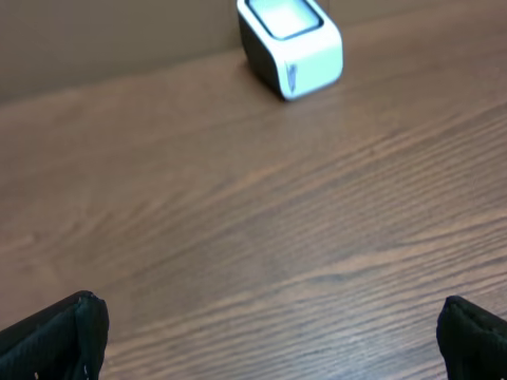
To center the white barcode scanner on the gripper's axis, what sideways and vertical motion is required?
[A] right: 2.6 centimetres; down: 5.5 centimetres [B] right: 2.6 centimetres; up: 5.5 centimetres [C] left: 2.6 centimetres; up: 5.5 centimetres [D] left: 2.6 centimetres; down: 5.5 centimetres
B
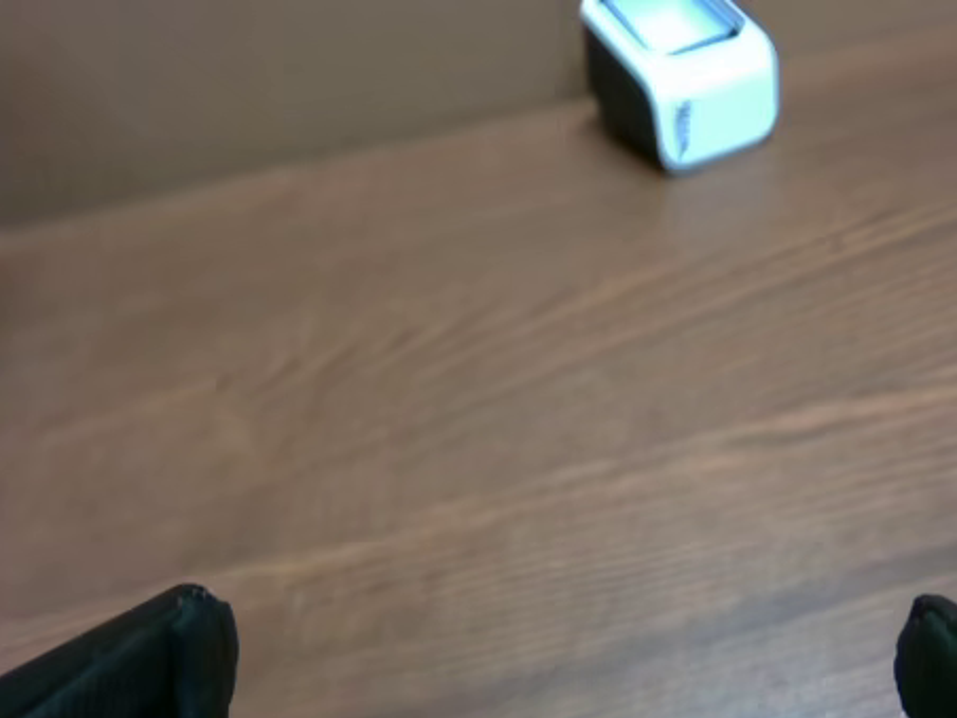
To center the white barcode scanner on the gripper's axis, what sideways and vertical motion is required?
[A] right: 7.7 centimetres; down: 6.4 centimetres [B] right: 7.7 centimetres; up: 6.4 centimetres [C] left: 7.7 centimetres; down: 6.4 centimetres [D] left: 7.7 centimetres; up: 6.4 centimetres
B
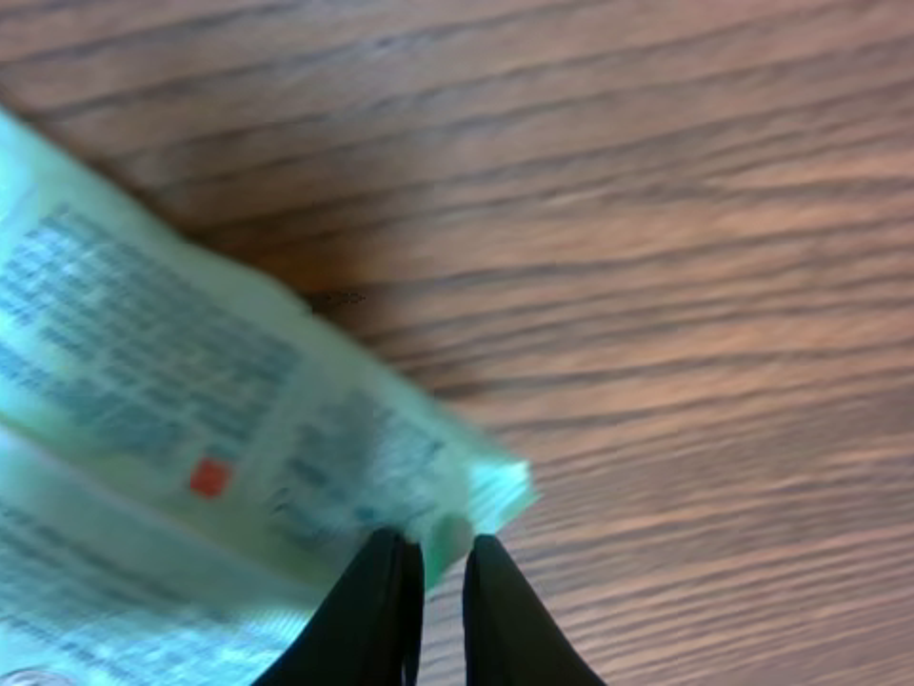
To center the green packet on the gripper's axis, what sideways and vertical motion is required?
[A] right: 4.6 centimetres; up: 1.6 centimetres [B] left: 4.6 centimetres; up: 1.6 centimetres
B
